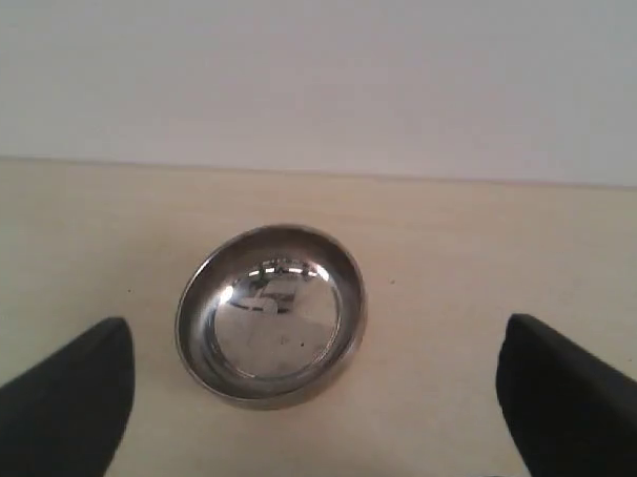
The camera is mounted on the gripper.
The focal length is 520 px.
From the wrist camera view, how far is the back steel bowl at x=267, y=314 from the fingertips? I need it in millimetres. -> Roughly 320 mm
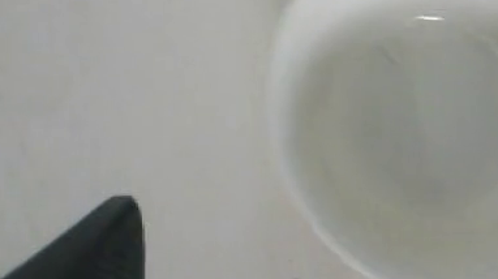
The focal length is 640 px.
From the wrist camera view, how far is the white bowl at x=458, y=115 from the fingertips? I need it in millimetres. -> Roughly 154 mm
